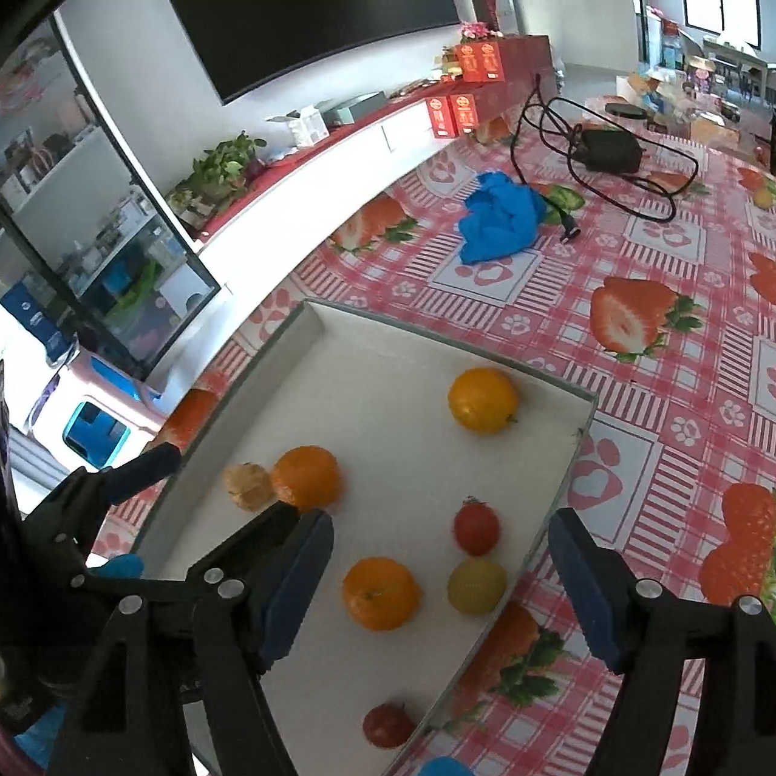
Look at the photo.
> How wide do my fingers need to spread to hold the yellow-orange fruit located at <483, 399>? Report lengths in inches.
About 1.5 in.
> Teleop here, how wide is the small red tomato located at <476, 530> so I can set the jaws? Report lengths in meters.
About 0.024 m across.
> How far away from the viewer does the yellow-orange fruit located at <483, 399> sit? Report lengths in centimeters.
I'd estimate 18.6 cm.
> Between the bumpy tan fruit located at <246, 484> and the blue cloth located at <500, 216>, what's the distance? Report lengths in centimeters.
Around 29.0 cm, point to point.
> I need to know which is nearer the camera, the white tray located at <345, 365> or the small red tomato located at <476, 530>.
It looks like the small red tomato is nearer.
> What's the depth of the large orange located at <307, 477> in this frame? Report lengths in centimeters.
About 18.2 cm from the camera.
